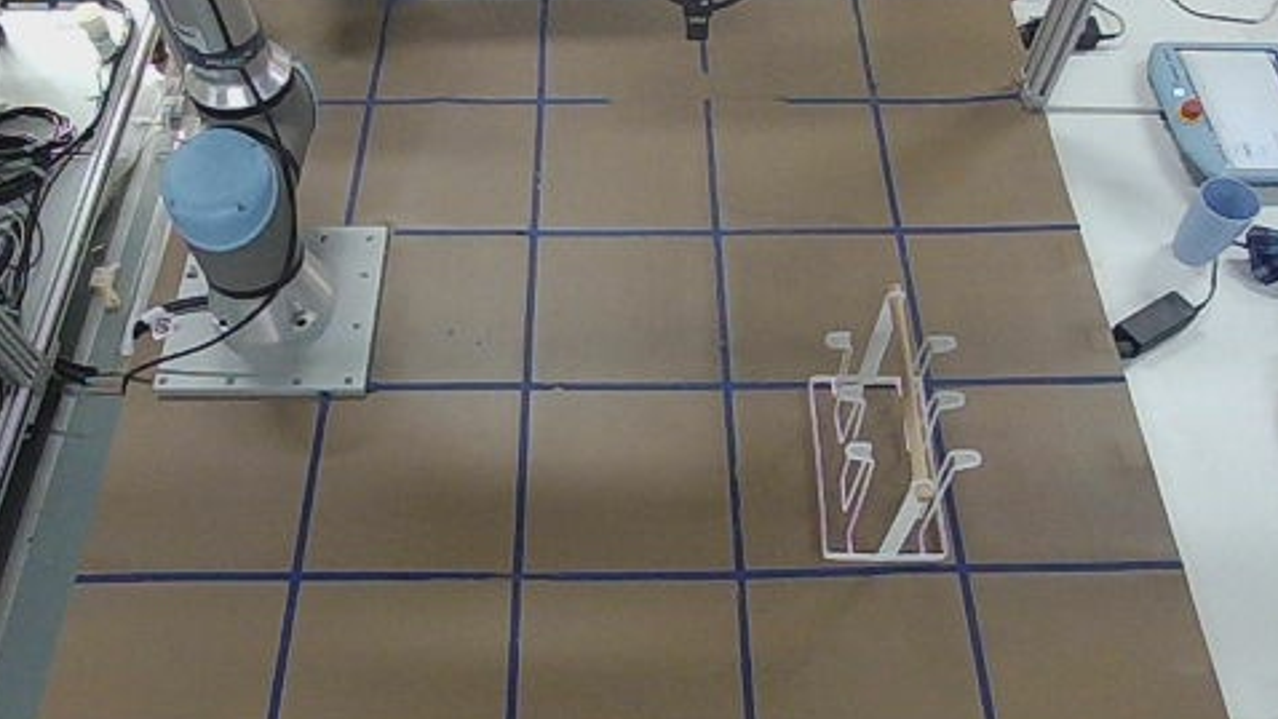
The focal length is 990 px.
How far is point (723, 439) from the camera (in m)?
1.14
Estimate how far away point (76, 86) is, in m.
2.40
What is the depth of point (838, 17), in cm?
150.4
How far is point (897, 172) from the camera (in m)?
1.34
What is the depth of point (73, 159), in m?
2.26
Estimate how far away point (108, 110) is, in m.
2.32
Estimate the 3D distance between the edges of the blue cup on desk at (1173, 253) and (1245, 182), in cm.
12.1
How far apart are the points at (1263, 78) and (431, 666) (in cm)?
150.7
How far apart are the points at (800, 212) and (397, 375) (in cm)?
56.8
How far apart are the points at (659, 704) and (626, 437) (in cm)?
31.1
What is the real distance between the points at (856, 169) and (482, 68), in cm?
56.3
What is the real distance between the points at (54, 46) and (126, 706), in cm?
210.3
